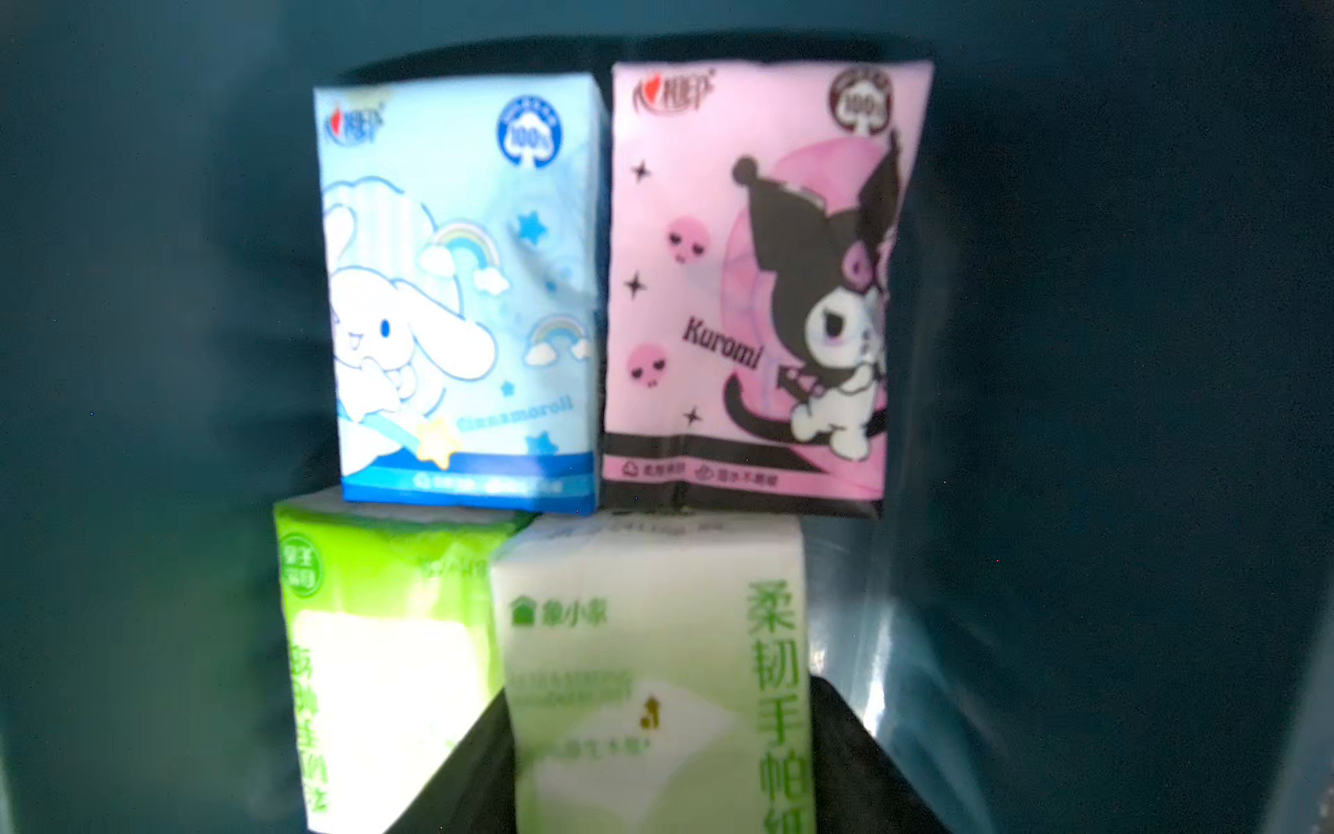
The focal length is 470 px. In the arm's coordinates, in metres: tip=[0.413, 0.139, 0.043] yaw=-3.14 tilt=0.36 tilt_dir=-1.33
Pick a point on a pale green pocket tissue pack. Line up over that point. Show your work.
Pale green pocket tissue pack: at (651, 634)
Spot straight below the gripper: (663, 695)
Error right in the image ≈ 0.000 m
Error up in the image ≈ 0.025 m
Image right, in the arm's axes = (cos(yaw), sin(yaw)) = (cos(-3.14), sin(-3.14)) = (-1.000, -0.002)
Image up, in the arm's axes = (-sin(yaw), cos(yaw)) = (0.002, -1.000)
Move = error right * image right + error up * image up = 0.000 * (-1.000, -0.002) + 0.025 * (0.002, -1.000) = (0.000, -0.025) m
New position = tip + move = (0.413, 0.139) + (0.000, -0.025) = (0.413, 0.114) m
Distance to move = sqrt(0.000^2 + (-0.025)^2) = 0.025 m
Already lined up (within 0.02 m)? 0.025 >= 0.02, so no
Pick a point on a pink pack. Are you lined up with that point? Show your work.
Pink pack: at (752, 290)
Spot straight below the gripper: (663, 695)
Error right in the image ≈ 0.015 m
Error up in the image ≈ 0.074 m
Image right, in the arm's axes = (cos(yaw), sin(yaw)) = (cos(-3.14), sin(-3.14)) = (-1.000, -0.002)
Image up, in the arm's axes = (-sin(yaw), cos(yaw)) = (0.002, -1.000)
Move = error right * image right + error up * image up = 0.015 * (-1.000, -0.002) + 0.074 * (0.002, -1.000) = (-0.015, -0.074) m
New position = tip + move = (0.413, 0.139) + (-0.015, -0.074) = (0.398, 0.065) m
Distance to move = sqrt((-0.015)^2 + (-0.074)^2) = 0.076 m
Lined up (within 0.02 m)? 0.076 >= 0.02, so no
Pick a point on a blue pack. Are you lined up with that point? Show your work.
Blue pack: at (463, 290)
Spot straight below the gripper: (663, 695)
Error right in the image ≈ -0.036 m
Error up in the image ≈ 0.075 m
Image right, in the arm's axes = (cos(yaw), sin(yaw)) = (cos(-3.14), sin(-3.14)) = (-1.000, -0.002)
Image up, in the arm's axes = (-sin(yaw), cos(yaw)) = (0.002, -1.000)
Move = error right * image right + error up * image up = -0.036 * (-1.000, -0.002) + 0.075 * (0.002, -1.000) = (0.036, -0.075) m
New position = tip + move = (0.413, 0.139) + (0.036, -0.075) = (0.449, 0.064) m
Distance to move = sqrt(0.036^2 + (-0.075)^2) = 0.083 m
Lined up (within 0.02 m)? 0.083 >= 0.02, so no
